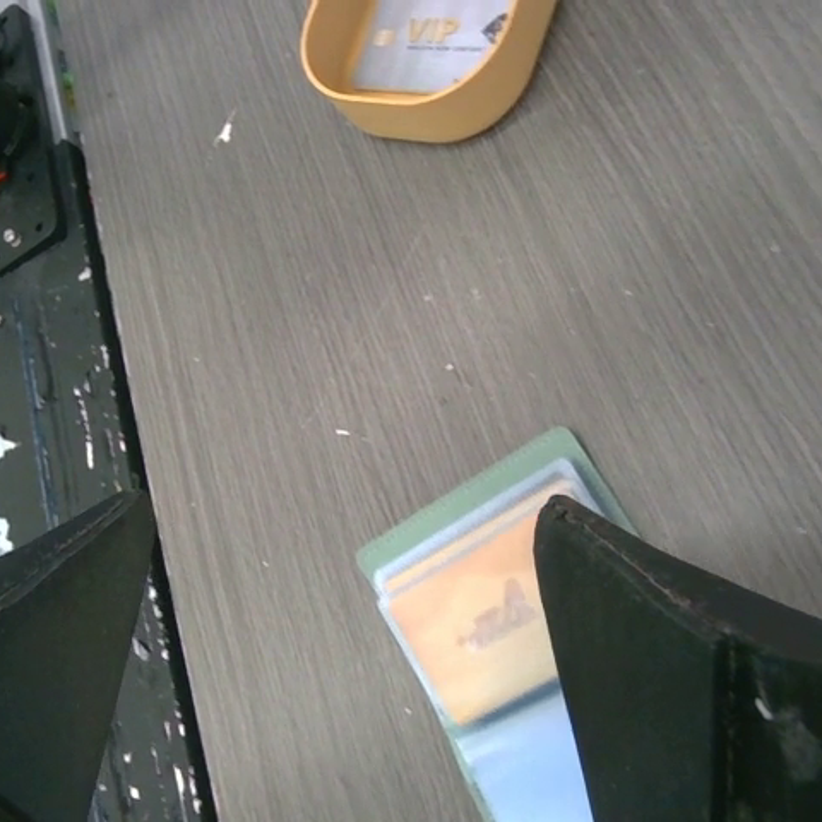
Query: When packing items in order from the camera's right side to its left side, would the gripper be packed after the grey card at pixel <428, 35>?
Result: yes
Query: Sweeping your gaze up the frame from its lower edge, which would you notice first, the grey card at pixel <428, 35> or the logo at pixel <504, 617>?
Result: the logo
